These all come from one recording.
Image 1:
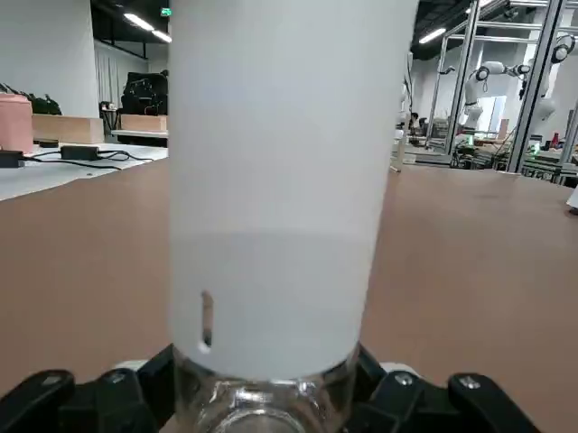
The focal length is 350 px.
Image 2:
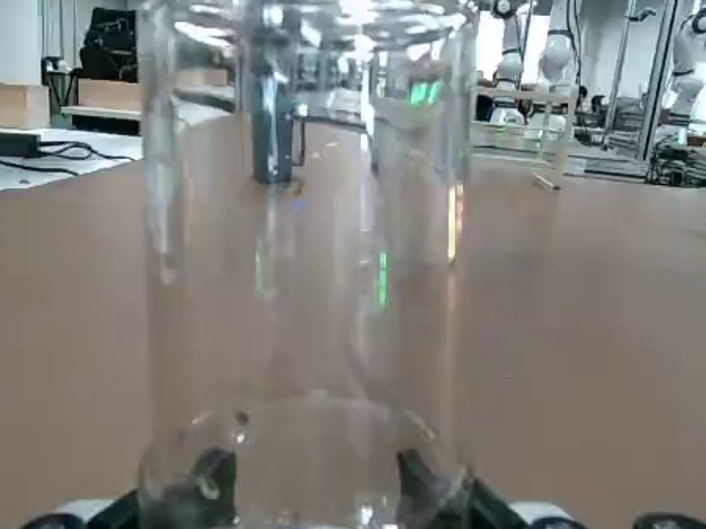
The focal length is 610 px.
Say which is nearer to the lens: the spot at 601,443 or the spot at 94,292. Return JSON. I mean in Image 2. {"result": "spot at 601,443"}
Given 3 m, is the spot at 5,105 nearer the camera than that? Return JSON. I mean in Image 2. {"result": true}
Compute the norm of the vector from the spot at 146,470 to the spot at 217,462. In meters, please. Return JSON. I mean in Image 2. {"result_m": 0.017}
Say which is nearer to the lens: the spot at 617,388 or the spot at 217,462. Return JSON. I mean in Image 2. {"result": "spot at 217,462"}
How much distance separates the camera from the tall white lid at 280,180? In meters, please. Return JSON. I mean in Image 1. {"result_m": 0.082}
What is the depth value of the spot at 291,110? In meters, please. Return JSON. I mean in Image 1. {"result_m": 0.077}
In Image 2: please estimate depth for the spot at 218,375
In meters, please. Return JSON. {"result_m": 0.091}
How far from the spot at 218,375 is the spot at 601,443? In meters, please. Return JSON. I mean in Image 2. {"result_m": 0.218}
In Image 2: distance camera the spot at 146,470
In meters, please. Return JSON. {"result_m": 0.104}
